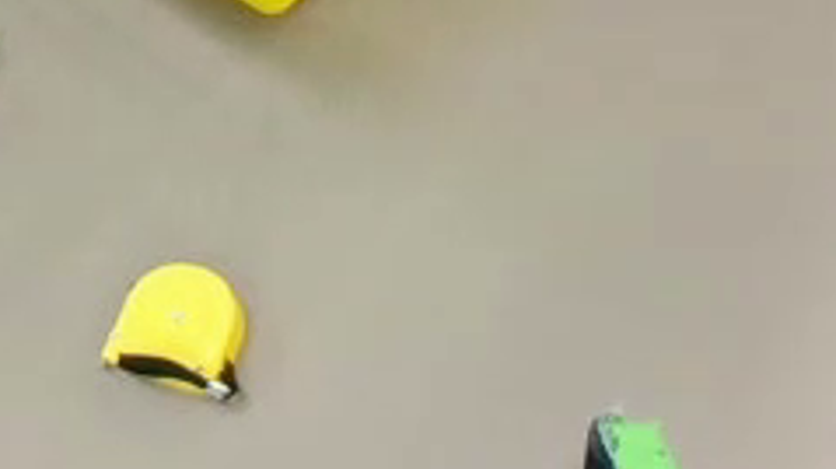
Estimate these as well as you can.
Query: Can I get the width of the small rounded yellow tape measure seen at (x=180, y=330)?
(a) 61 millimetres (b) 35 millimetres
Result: (a)
